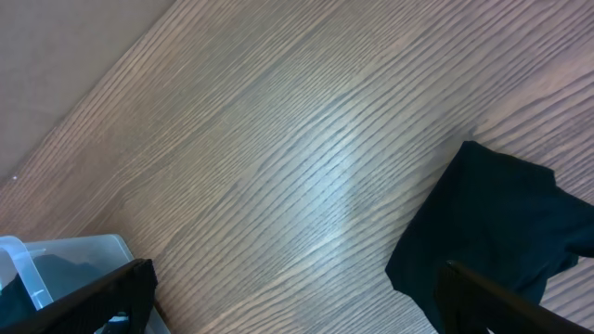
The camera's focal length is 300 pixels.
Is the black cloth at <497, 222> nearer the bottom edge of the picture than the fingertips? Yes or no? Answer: No
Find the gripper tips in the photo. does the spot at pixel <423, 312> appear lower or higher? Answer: Lower
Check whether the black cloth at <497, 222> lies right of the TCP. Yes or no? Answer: Yes
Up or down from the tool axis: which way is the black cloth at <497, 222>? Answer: down
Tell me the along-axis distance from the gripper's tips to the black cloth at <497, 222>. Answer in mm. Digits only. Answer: 161
